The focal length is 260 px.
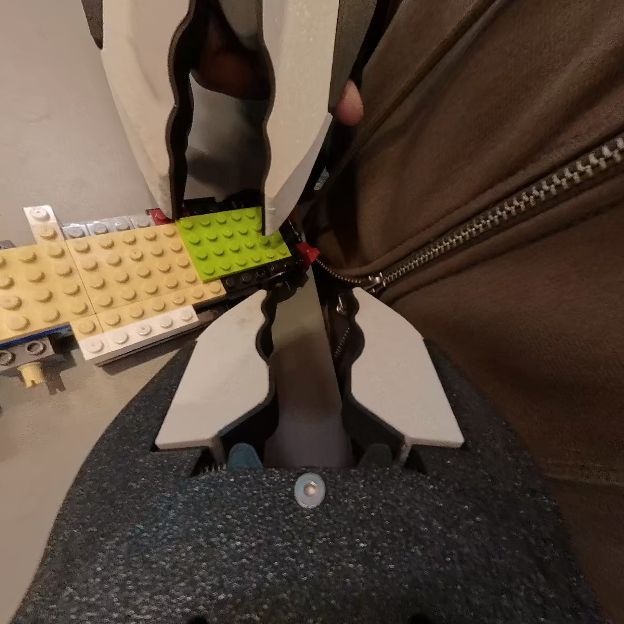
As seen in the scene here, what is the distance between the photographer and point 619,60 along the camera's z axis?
70 mm

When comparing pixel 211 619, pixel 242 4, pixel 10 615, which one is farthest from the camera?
pixel 242 4

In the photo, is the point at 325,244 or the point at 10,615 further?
the point at 325,244

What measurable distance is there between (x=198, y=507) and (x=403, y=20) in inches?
7.53

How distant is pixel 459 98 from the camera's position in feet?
0.34

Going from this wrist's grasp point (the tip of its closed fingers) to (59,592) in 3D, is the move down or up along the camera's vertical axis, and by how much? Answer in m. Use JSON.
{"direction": "down", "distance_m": 0.054}

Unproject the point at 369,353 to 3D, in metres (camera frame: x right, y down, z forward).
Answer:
(0.019, 0.014, 0.087)

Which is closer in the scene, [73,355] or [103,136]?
[73,355]

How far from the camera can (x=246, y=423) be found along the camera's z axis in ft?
0.22

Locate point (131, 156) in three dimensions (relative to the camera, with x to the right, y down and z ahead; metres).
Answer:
(-0.098, -0.084, 0.142)

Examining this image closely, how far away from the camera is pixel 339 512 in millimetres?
47

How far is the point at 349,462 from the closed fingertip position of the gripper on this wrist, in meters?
0.10

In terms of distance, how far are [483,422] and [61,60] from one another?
0.821ft

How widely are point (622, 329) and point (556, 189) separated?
4.5 centimetres

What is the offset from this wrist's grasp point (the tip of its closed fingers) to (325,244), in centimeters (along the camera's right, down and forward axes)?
(1.0, -3.6, 3.5)

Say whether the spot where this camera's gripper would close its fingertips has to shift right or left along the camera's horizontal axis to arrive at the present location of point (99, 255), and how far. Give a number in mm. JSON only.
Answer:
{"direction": "left", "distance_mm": 84}

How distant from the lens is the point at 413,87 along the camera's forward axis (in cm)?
12.5

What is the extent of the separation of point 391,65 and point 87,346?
0.18 m

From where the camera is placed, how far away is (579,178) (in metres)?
0.07

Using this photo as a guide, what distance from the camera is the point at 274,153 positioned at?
0.10 metres

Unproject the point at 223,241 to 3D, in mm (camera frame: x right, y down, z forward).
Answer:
(-43, -34, 127)

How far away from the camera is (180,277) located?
0.384 feet

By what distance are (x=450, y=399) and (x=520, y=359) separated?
4.4cm

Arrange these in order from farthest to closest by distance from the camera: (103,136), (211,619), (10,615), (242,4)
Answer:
1. (103,136)
2. (242,4)
3. (10,615)
4. (211,619)

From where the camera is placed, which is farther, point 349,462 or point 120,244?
point 349,462

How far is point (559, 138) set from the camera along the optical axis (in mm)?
82

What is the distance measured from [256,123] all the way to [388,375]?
0.653 ft
